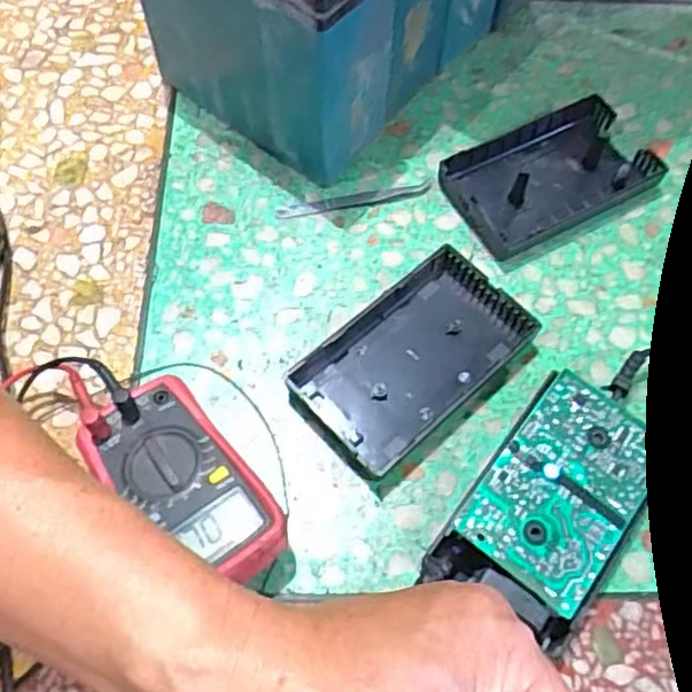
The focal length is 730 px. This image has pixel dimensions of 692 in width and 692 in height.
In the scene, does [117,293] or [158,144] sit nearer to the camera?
[117,293]

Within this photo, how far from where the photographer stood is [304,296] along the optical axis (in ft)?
1.67

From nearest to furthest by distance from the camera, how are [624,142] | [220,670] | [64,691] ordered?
[220,670] → [64,691] → [624,142]

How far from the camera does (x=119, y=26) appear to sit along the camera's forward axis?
621mm

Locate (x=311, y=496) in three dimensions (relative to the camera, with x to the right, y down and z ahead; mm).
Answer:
(-21, 92, 450)

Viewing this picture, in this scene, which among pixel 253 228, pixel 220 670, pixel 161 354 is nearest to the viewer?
pixel 220 670

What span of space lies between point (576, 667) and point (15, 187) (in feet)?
1.62

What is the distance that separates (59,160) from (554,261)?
0.38m

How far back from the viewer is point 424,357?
1.605 ft

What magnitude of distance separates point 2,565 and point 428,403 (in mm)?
323

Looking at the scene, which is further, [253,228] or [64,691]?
[253,228]

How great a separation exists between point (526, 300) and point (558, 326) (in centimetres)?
2.9

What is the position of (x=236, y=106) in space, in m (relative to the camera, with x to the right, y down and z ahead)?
(-0.084, -0.185, 0.564)

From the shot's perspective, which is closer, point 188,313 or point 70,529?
point 70,529

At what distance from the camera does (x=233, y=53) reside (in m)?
0.52

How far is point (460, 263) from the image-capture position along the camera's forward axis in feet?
1.67

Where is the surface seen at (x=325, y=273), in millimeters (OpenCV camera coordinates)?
(-15, -51, 519)

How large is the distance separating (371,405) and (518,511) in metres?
0.12

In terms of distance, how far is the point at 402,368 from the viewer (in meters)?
0.49

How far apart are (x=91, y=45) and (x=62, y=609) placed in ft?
1.80

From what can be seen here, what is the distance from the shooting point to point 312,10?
1.372 feet

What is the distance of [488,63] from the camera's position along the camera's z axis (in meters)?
0.63

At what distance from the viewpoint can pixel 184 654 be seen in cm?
18.6
